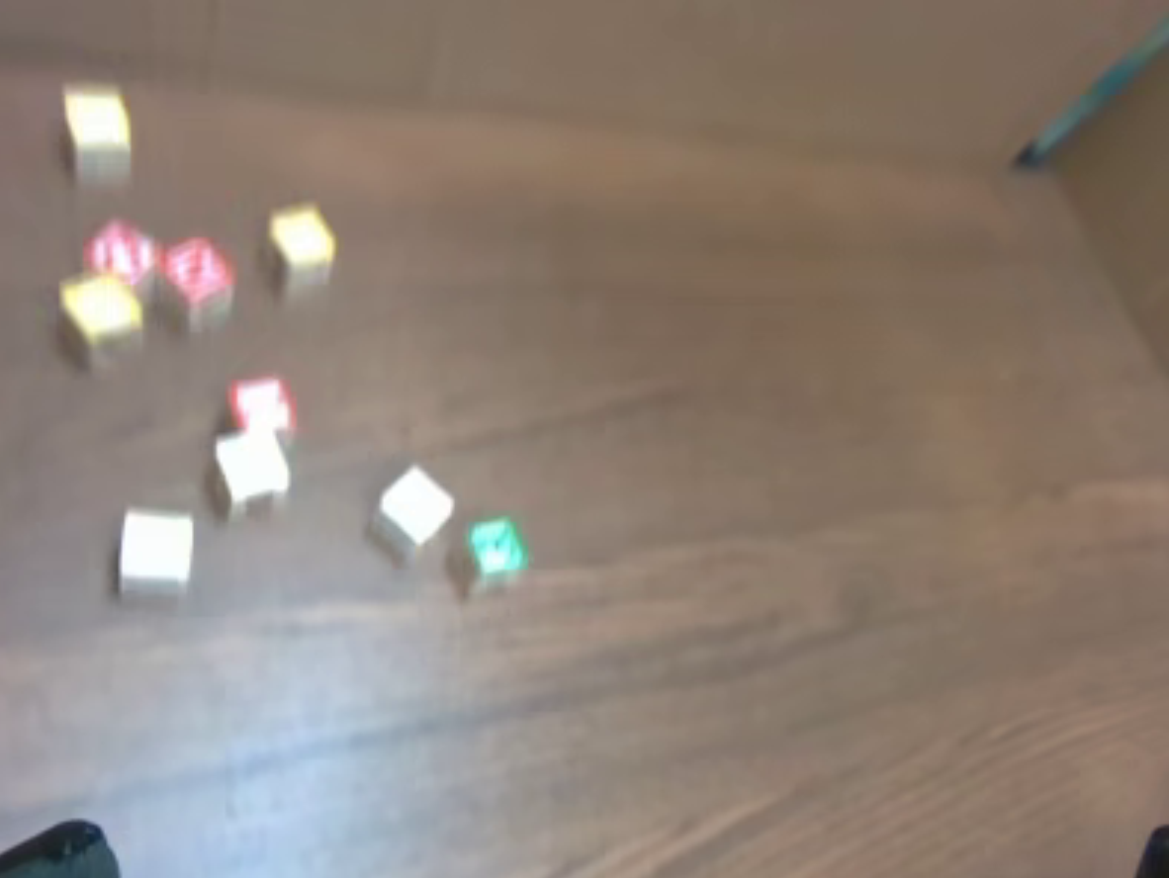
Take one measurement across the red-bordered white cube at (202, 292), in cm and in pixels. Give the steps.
Actual size: about 4.5 cm
Opposite edges: (178, 245), (217, 321)
Size in the image = sqrt((217 - 178)^2 + (321 - 245)^2) = 85 px
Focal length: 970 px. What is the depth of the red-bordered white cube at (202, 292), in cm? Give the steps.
Distance from the camera = focal length * actual size / size in the image = 970 * 4.5 / 85 = 51.4 cm
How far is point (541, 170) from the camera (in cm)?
72.1
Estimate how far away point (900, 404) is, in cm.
78.5
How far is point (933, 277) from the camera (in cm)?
88.2
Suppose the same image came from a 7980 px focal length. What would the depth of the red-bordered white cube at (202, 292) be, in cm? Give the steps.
Distance from the camera = focal length * actual size / size in the image = 7980 * 4.5 / 85 = 422.5 cm
